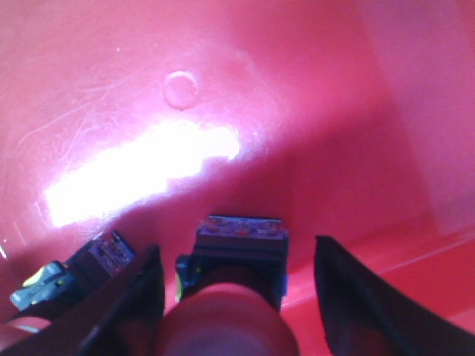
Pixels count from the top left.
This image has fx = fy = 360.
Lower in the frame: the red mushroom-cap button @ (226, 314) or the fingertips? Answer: The red mushroom-cap button @ (226, 314)
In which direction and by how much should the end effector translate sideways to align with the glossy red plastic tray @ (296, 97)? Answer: 2 cm to the right
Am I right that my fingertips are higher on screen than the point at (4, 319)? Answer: Yes
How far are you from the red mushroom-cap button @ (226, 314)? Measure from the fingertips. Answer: Roughly 3 cm
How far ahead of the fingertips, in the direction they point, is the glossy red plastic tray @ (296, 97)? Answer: Roughly 6 cm
